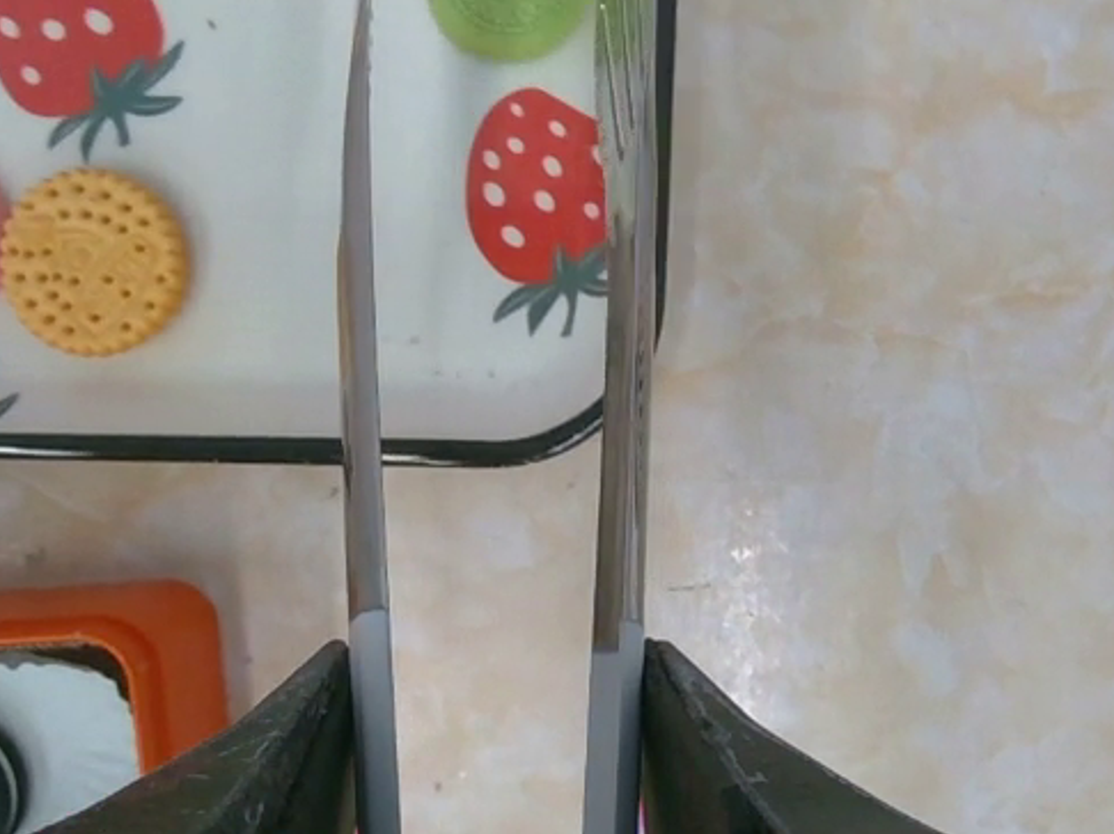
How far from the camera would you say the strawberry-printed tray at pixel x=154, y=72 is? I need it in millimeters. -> Approximately 263 millimeters.
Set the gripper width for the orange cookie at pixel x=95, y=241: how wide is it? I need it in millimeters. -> Approximately 49 millimeters.
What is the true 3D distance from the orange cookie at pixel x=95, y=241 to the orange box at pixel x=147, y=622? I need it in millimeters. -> Approximately 102 millimeters.
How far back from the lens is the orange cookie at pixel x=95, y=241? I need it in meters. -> Approximately 0.259 meters.
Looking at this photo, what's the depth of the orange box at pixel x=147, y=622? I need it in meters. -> Approximately 0.240 meters.
